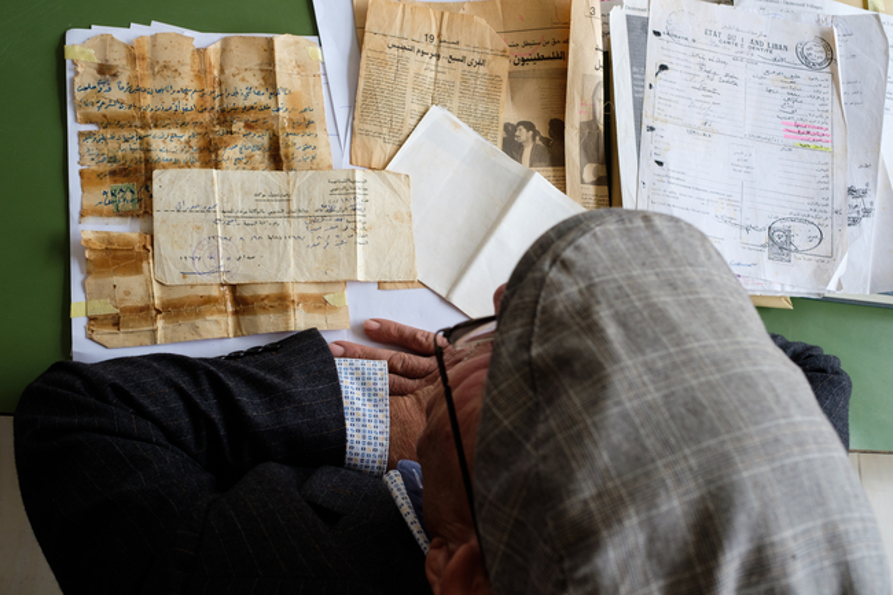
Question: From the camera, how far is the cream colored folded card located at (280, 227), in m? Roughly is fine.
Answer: roughly 0.64 m

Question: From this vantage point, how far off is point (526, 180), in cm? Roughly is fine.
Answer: roughly 69 cm

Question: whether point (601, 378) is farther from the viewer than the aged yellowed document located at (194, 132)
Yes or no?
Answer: no

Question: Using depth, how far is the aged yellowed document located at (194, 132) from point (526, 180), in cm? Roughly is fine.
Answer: roughly 33 cm

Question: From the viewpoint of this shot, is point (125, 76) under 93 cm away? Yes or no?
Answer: yes

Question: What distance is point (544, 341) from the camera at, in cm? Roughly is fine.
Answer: roughly 33 cm

